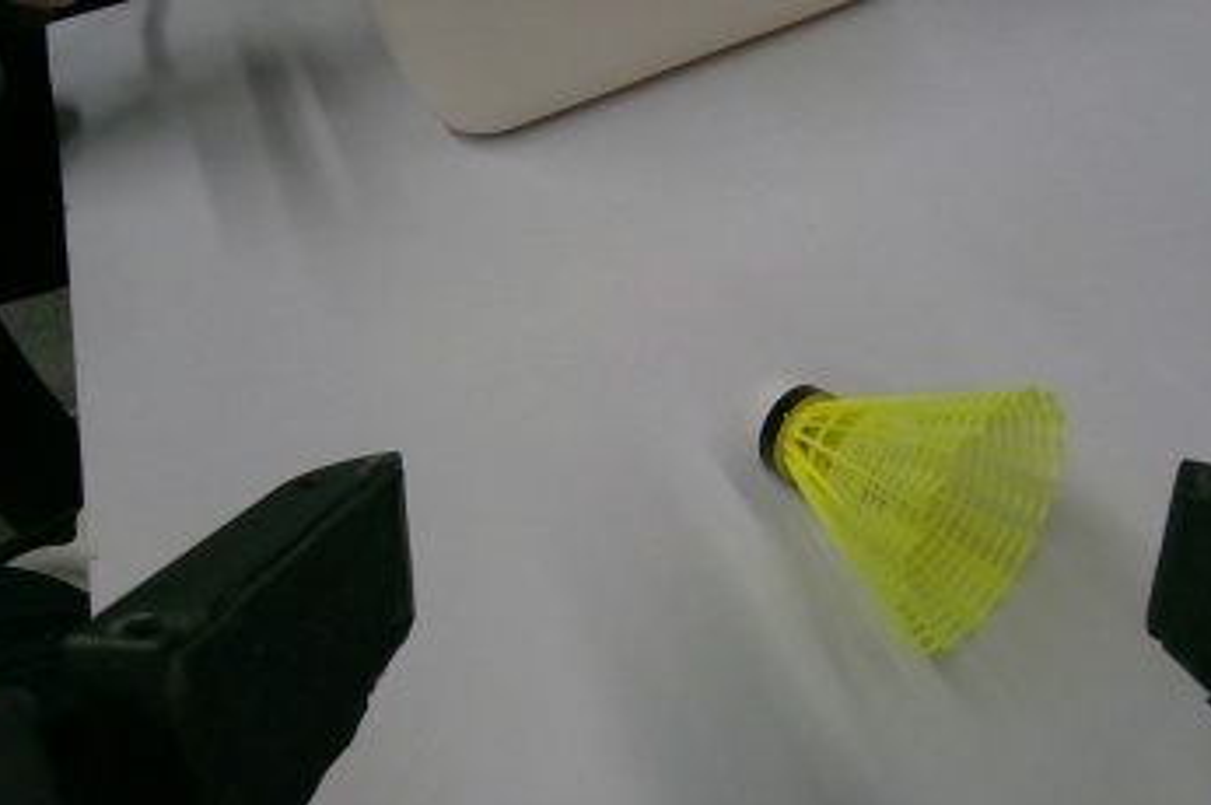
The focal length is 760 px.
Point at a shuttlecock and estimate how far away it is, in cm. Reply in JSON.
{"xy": [925, 477], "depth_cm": 15.2}
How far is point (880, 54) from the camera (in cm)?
34.4
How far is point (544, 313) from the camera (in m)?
0.267
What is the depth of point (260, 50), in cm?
40.8
